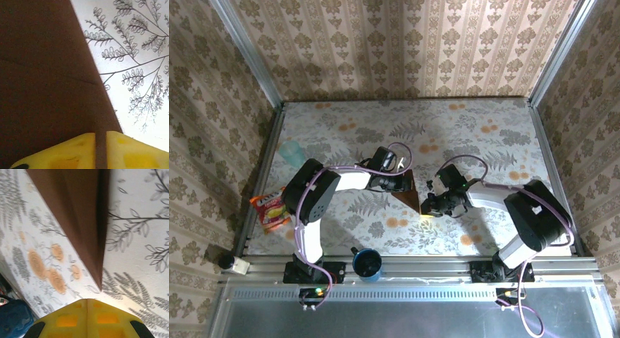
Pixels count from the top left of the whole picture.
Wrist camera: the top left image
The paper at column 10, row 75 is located 5.2cm from the end effector's fingertips.
